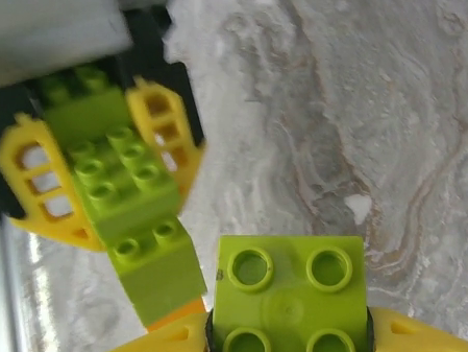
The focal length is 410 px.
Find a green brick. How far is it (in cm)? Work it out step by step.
Pixel: (126, 187)
Opposite edges: (80, 199), (163, 163)
Span in the image = sqrt((163 - 80)^2 + (199 - 163)^2) = 90 px
Physical span ≈ 3.2 cm
Distance = focal length * physical span / span in the image = 410 * 3.2 / 90 = 14.6 cm
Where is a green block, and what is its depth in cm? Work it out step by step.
Pixel: (290, 314)
Opposite edges: (213, 316), (366, 316)
Span in the image = 366 - 213 = 153 px
Physical span ≈ 3.1 cm
Distance = focal length * physical span / span in the image = 410 * 3.1 / 153 = 8.3 cm
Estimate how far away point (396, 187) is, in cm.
28.3
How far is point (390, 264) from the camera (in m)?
0.268
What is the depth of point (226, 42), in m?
0.376
